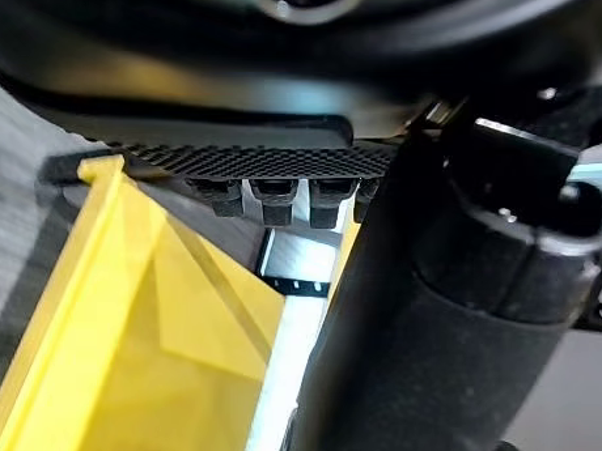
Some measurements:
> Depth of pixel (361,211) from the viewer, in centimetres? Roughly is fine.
15 centimetres
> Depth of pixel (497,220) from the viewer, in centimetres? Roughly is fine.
6 centimetres
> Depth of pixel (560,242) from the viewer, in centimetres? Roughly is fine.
6 centimetres
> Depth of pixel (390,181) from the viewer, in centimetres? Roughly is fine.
8 centimetres
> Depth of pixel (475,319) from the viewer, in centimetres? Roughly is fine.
7 centimetres
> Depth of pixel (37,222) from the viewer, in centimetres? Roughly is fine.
63 centimetres
